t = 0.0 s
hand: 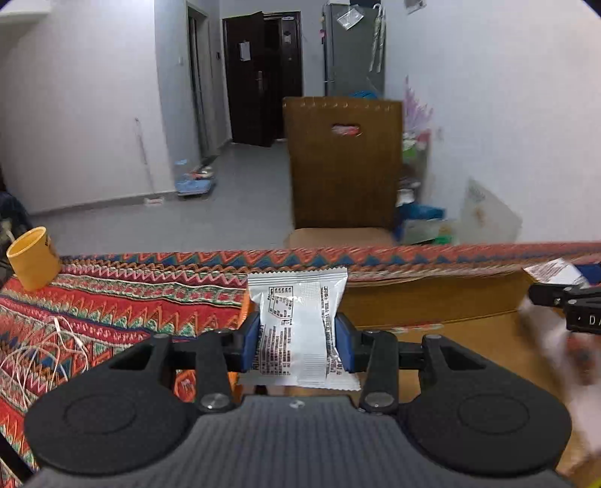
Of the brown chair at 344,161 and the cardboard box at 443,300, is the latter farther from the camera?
No
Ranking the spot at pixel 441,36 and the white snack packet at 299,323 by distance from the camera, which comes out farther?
The spot at pixel 441,36
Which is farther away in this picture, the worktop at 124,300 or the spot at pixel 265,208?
The spot at pixel 265,208
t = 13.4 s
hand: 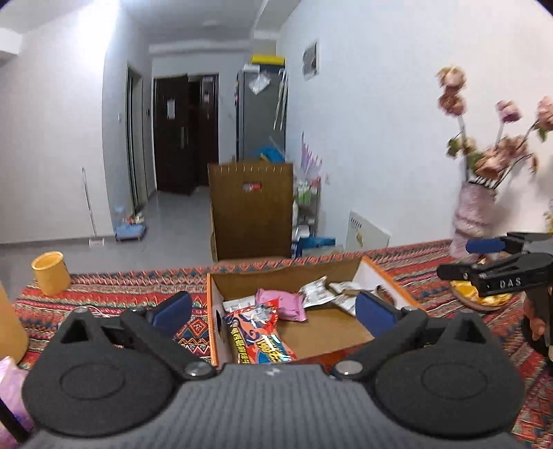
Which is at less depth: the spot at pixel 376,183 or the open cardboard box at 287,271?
The open cardboard box at 287,271
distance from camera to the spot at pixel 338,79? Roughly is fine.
About 155 cm
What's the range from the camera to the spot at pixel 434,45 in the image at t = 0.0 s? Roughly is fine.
About 121 cm
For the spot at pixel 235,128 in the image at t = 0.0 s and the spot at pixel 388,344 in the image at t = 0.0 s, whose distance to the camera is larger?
The spot at pixel 235,128 in the image at t = 0.0 s
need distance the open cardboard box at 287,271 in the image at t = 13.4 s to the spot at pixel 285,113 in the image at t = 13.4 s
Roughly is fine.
About 272 cm
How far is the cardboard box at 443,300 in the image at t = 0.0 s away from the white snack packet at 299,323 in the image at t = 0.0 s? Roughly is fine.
About 18 cm
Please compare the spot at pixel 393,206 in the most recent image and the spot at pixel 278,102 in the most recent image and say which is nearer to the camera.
The spot at pixel 393,206 in the most recent image
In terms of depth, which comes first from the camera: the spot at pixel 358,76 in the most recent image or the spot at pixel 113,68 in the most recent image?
The spot at pixel 358,76 in the most recent image
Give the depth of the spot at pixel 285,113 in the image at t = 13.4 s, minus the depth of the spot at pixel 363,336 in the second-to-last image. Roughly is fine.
270 cm
